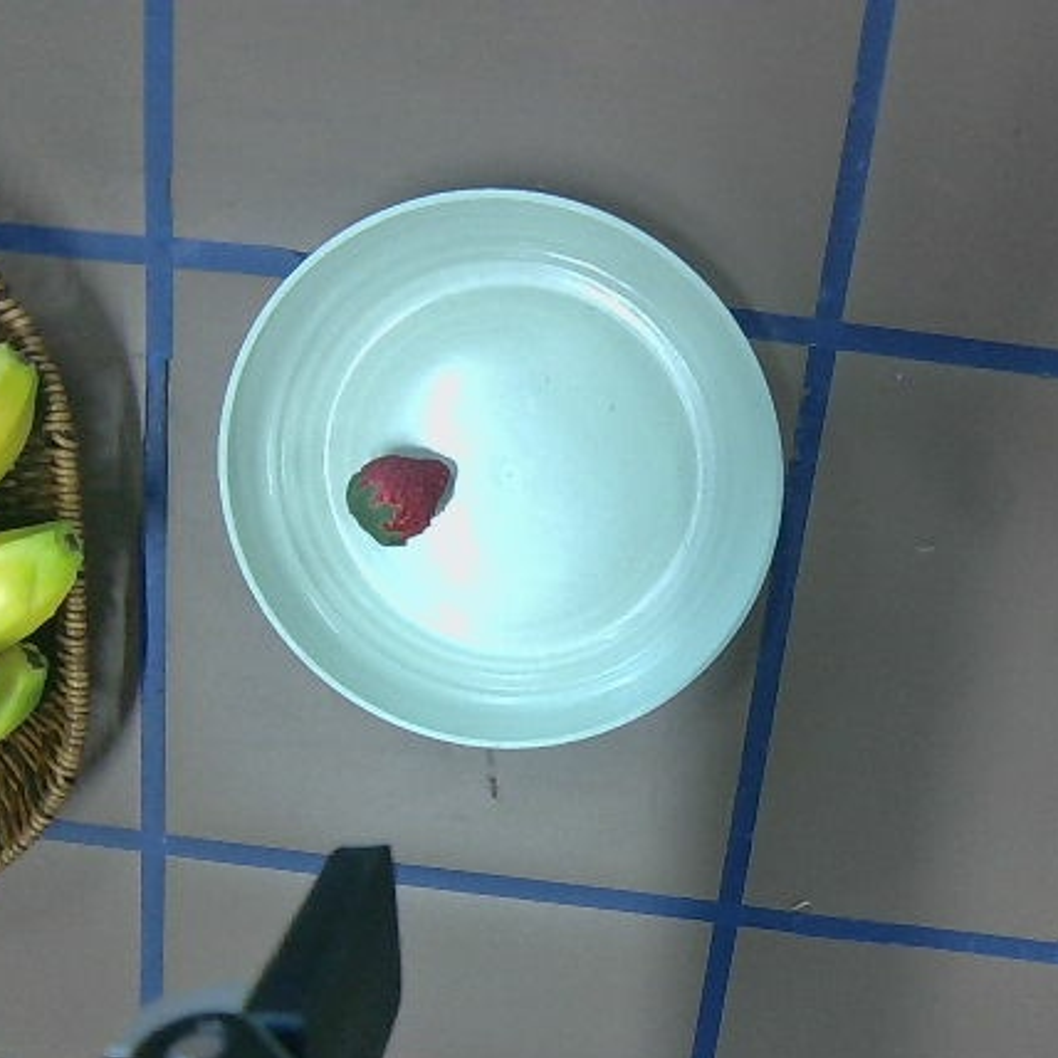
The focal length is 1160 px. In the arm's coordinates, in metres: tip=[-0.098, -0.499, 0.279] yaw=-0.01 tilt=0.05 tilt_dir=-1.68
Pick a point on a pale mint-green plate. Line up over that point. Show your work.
Pale mint-green plate: at (515, 334)
Spot straight below the gripper: (709, 508)
Error right in the picture ≈ -0.069 m
Error up in the picture ≈ 0.062 m
Picture right, in the arm's axes = (cos(yaw), sin(yaw)) = (cos(-0.01), sin(-0.01)) = (1.000, -0.010)
Picture up, in the arm's axes = (-sin(yaw), cos(yaw)) = (0.010, 1.000)
Move = error right * picture right + error up * picture up = -0.069 * (1.000, -0.010) + 0.062 * (0.010, 1.000) = (-0.068, 0.063) m
Target = tip + move = (-0.098, -0.499) + (-0.068, 0.063) = (-0.166, -0.436) m
Length of the move = sqrt((-0.068)^2 + 0.063^2) = 0.093 m
Already lined up (within 0.02 m)? 0.093 >= 0.02, so no
